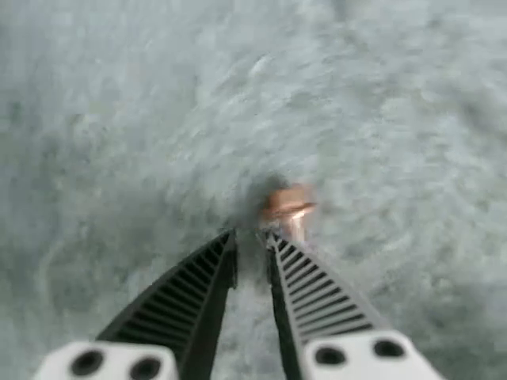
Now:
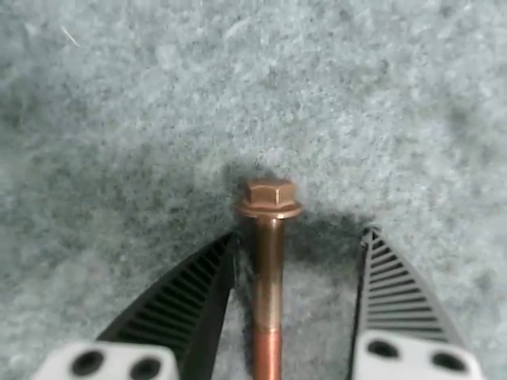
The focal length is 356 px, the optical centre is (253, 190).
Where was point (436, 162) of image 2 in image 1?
[458, 151]
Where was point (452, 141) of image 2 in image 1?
[469, 129]
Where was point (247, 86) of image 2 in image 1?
[276, 110]
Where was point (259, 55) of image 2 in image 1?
[282, 83]
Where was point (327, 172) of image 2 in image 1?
[359, 174]
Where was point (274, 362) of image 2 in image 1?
hidden
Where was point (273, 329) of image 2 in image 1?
hidden
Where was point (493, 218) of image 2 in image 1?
out of view
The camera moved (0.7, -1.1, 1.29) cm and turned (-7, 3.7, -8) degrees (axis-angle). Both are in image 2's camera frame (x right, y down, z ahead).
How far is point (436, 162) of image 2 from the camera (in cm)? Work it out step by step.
In image 1: (458, 151)
Lens distortion: small
With the camera's turn undone = (458, 151) rotated by (7, -3.7, 8) degrees = (438, 136)
Shift in y = 136 − 162 = -26 px
Pixels from centre = 136 − 190 = -54 px
Depth = (focal length × move down − pixels from centre × move ahead) ÷ shift = (356 × (-1.1) − (-54) × 1.29) ÷ (-26) = (-391.6 − (-69.66)) ÷ (-26) = -321.94 ÷ (-26) = 12.4 cm
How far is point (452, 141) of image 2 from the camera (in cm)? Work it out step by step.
In image 1: (469, 129)
Lens distortion: small
With the camera's turn undone = (469, 129) rotated by (7, -3.7, 8) degrees = (452, 115)
Shift in y = 115 − 141 = -26 px
Pixels from centre = 115 − 190 = -75 px
Depth = (focal length × move down − pixels from centre × move ahead) ÷ shift = (356 × (-1.1) − (-75) × 1.29) ÷ (-26) = (-391.6 − (-96.75)) ÷ (-26) = -294.85 ÷ (-26) = 11.3 cm
